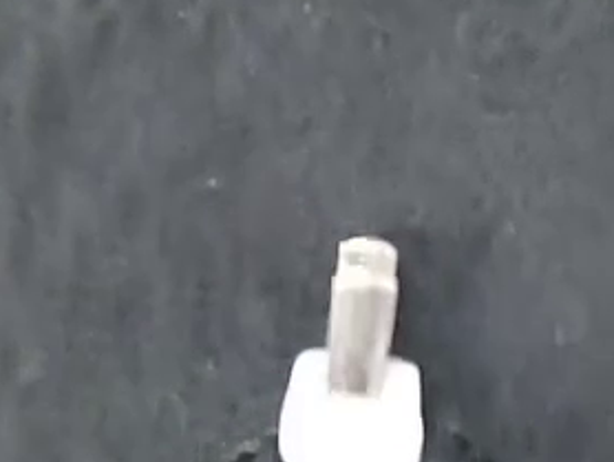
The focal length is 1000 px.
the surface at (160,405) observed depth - 11.8 cm.
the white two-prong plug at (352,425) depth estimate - 10.5 cm.
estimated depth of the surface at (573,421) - 11.7 cm.
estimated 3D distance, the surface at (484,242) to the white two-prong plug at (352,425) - 2.7 cm.
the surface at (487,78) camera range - 11.4 cm.
